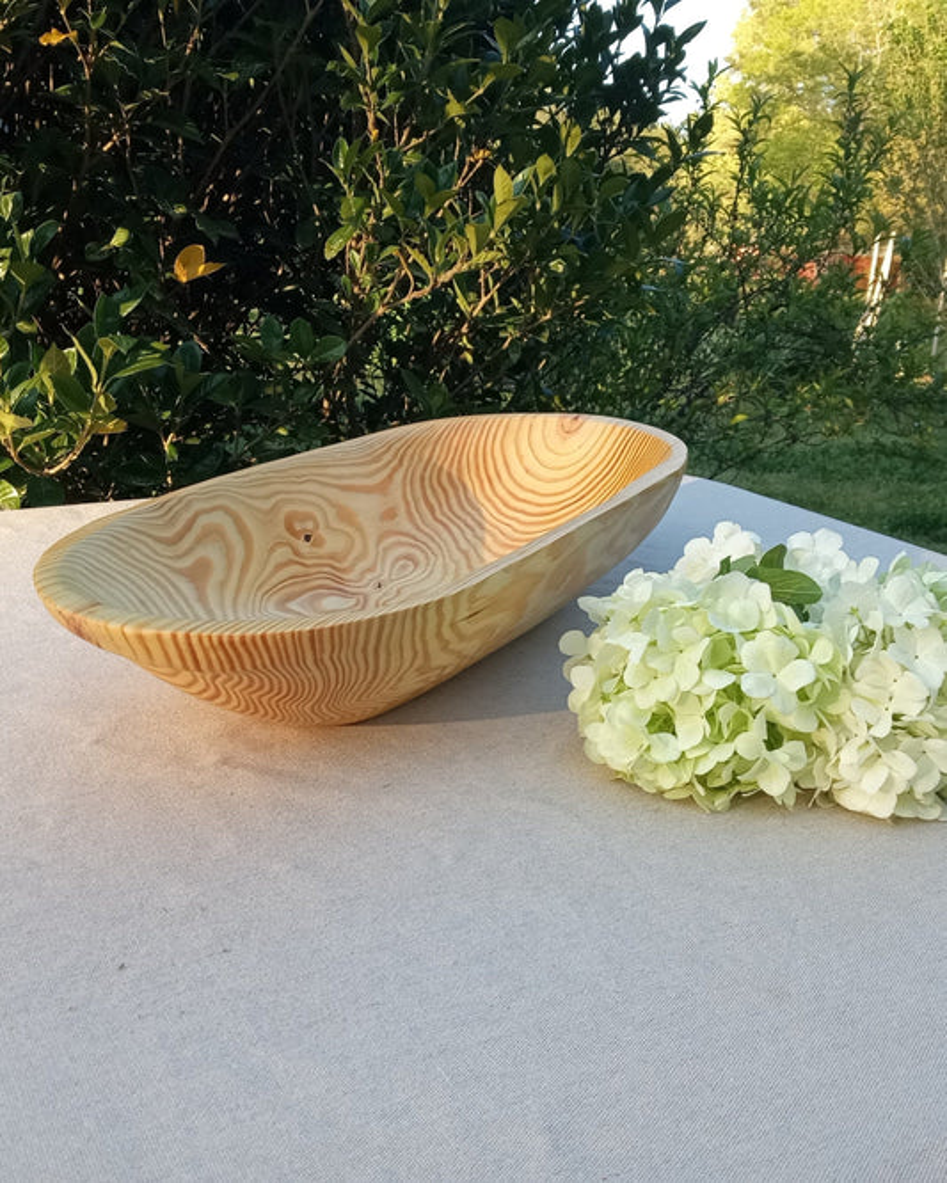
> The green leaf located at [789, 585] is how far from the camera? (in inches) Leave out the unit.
36.1
